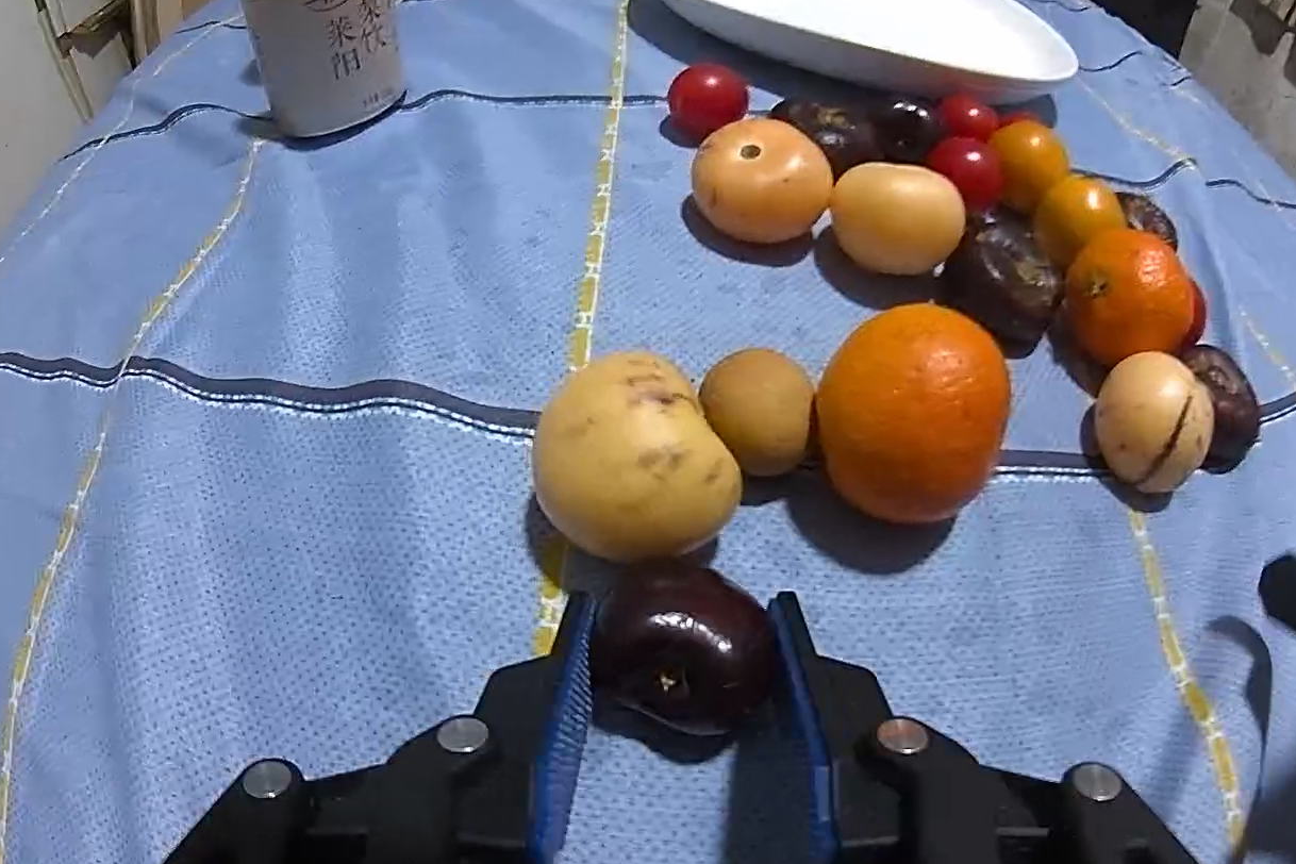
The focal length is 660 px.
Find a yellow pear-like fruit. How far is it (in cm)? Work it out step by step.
Position in the image: (630, 470)
Opposite edges: (574, 372), (679, 556)
Size in the image = √((679 − 574)² + (556 − 372)²) = 212 px
Physical size ≈ 3.9 cm
Distance = focal length × physical size / size in the image = 660 × 3.9 / 212 = 12.1 cm
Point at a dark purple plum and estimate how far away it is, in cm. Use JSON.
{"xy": [683, 654], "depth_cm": 10.5}
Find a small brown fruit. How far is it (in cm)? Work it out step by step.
Position in the image: (756, 411)
Opposite edges: (728, 355), (803, 462)
Size in the image = √((803 − 728)² + (462 − 355)²) = 131 px
Physical size ≈ 2.8 cm
Distance = focal length × physical size / size in the image = 660 × 2.8 / 131 = 14.1 cm
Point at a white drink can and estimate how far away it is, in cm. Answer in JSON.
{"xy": [326, 32], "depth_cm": 18.8}
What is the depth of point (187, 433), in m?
0.14
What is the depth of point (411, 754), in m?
0.07
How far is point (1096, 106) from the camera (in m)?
0.32
